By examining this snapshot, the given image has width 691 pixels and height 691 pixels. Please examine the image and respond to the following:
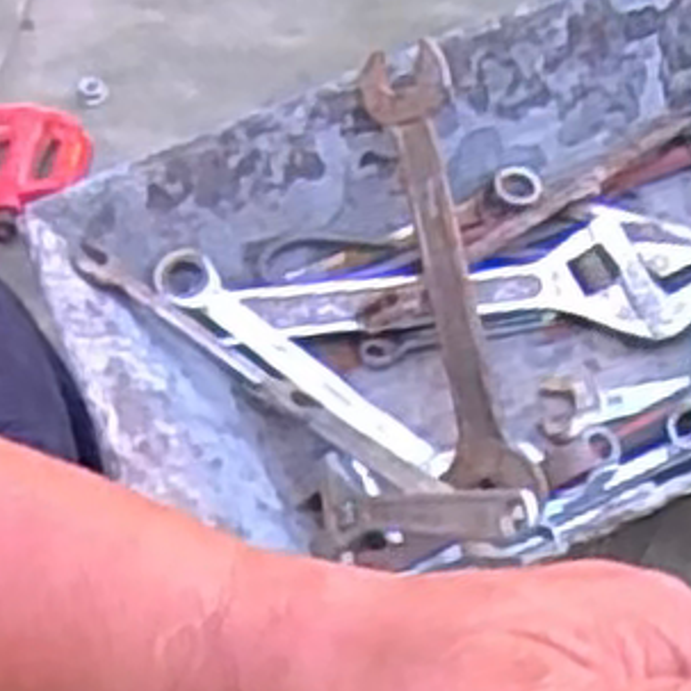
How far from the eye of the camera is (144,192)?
88.6 centimetres

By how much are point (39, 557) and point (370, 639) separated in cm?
6.4

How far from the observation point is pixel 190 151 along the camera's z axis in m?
0.88

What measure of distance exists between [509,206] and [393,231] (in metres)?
0.07

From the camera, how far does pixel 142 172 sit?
0.88 metres

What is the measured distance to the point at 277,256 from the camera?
92.4 cm

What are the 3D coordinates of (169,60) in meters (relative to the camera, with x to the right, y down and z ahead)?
(-0.119, -0.194, 1.070)

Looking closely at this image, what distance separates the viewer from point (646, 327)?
0.87 m

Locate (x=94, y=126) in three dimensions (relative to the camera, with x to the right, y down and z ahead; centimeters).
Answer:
(-16.6, -14.6, 105.5)

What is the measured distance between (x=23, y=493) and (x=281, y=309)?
591mm

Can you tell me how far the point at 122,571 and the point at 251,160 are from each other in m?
0.62

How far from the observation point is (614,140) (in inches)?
37.04

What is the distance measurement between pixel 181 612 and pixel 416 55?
62.2 centimetres

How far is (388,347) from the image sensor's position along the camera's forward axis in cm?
90.0

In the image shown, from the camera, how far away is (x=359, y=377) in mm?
901

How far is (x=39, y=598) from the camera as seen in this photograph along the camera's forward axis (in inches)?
11.47

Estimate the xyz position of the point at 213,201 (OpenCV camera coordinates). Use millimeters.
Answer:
(-75, -82, 898)

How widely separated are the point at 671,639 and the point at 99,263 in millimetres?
626
